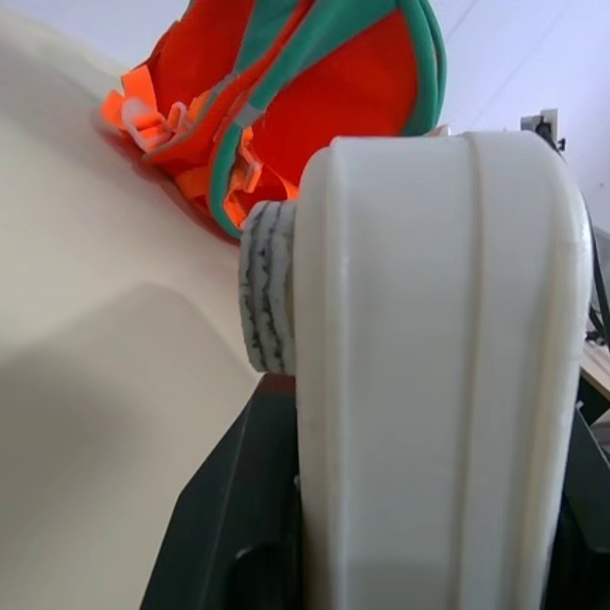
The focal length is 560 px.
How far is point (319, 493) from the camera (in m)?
0.06
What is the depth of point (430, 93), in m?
0.42
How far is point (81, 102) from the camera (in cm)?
41.6
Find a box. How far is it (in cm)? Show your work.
Position in the image: (440, 395)
Edges: (297, 403), (572, 403)
Span in the image = 572 − 297 = 275 px
Physical span ≈ 3.0 cm
Distance = focal length × physical span / span in the image = 560 × 3.0 / 275 = 6.1 cm
